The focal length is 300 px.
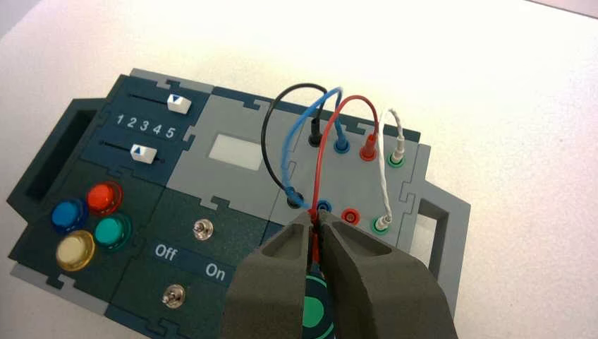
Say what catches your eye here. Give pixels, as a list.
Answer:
- red wire [324,142]
- black lead [264,140]
- white lead [382,177]
- blue lead [286,150]
- blue socket [324,205]

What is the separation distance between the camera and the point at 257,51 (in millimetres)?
417

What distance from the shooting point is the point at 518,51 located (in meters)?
0.367

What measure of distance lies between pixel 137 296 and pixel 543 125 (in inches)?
17.20

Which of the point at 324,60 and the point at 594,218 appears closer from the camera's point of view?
the point at 594,218

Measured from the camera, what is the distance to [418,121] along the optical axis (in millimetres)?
350

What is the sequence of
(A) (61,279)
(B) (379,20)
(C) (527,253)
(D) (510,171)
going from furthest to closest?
1. (B) (379,20)
2. (D) (510,171)
3. (C) (527,253)
4. (A) (61,279)

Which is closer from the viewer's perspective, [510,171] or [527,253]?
[527,253]

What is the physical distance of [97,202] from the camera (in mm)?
256

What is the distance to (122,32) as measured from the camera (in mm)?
466

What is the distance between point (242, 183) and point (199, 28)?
0.311m

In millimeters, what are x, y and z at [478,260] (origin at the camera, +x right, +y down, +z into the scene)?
(180, 87, 291)

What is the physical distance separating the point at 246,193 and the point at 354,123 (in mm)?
111

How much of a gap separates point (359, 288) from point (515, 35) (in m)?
0.446

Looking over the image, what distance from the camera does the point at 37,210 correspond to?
0.271m

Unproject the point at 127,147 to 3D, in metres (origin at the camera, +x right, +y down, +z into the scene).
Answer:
(-0.158, -0.022, 0.282)

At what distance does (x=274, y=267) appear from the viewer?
81 mm

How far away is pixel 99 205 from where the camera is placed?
25.5 cm
